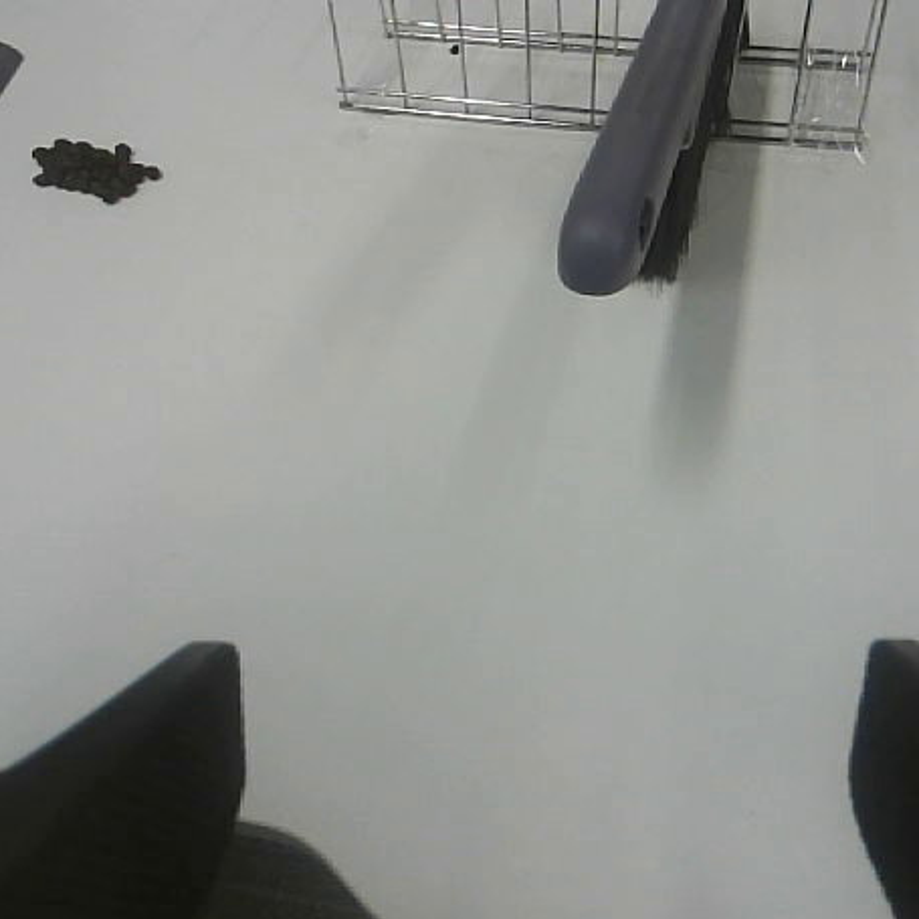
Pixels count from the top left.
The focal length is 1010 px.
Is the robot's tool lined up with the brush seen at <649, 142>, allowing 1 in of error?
no
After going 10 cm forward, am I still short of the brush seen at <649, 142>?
yes
